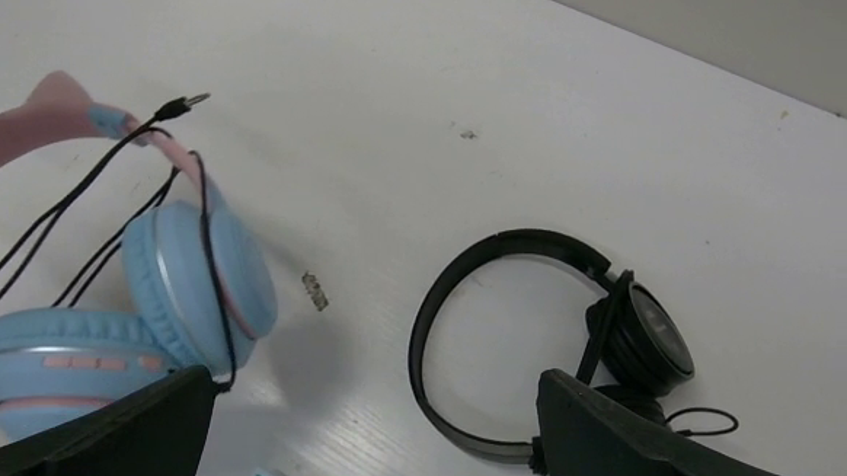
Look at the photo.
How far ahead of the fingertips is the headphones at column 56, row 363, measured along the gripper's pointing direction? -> Approximately 5.1 cm.
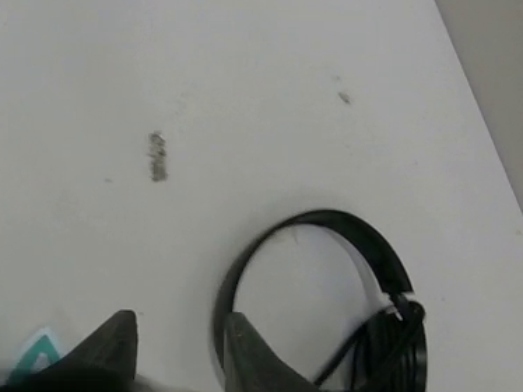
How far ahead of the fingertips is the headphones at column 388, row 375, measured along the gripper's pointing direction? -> Approximately 8.5 cm.
